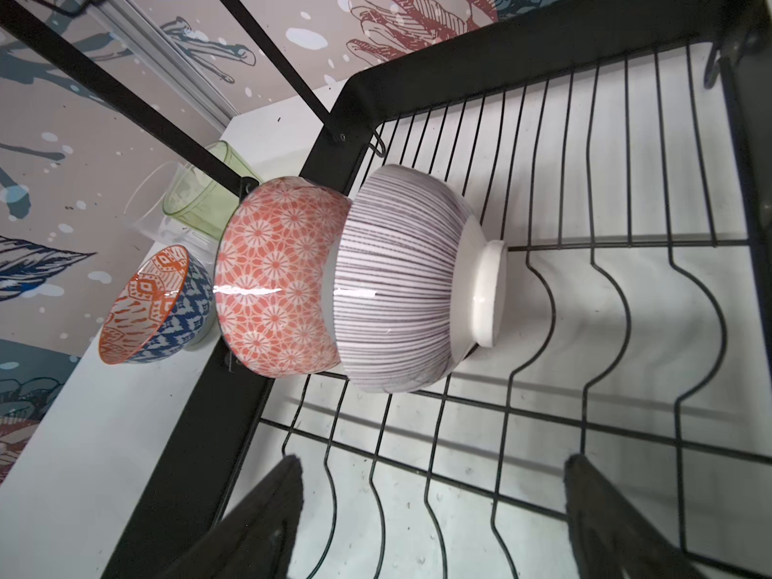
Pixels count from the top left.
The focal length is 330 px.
- I need to line up with the red-flowered bowl @ x=282, y=234. How far sideways?
- 0.072 m left
- Please report the left/right offset of the dish rack @ x=655, y=186 from the gripper.
- 0.133 m right
- lateral delta fingertips to the striped bowl @ x=420, y=272
- 0.003 m left
